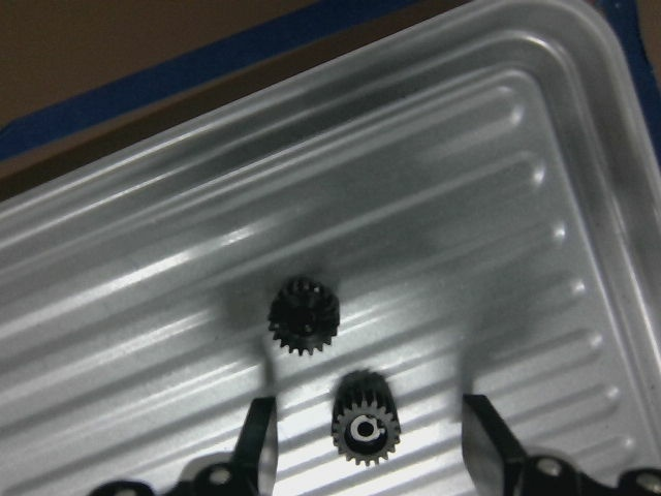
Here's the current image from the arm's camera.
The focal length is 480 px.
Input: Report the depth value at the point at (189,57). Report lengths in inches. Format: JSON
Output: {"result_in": 5.7}
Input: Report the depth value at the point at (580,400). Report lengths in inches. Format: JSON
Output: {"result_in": 6.2}
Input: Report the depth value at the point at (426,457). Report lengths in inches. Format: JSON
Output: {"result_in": 6.3}
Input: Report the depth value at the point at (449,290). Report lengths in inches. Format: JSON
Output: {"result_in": 6.0}
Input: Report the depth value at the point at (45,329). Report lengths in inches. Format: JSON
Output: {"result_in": 6.0}
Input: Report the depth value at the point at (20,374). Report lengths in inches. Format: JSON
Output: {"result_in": 6.0}
